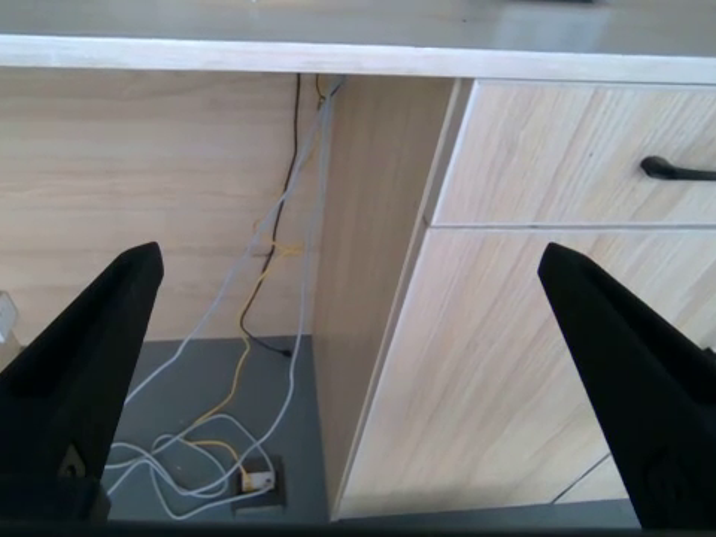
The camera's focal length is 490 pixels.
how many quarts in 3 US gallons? There are 12 quarts in 3 US gallons.
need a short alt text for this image Loose cables beside a wood-grain cabinet
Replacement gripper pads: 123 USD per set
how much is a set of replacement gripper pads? A set costs 123 USD.
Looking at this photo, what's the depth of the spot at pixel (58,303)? 109 centimeters
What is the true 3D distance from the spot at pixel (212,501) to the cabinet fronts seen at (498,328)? 78 centimeters
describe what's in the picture Two black gripper fingers frame a view of a light wood-grain desk with a cabinet on the right and white, yellow and black cables running down to a grey floor on the left.
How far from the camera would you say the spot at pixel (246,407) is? 114 centimeters
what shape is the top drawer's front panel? Rectangular, flat panel
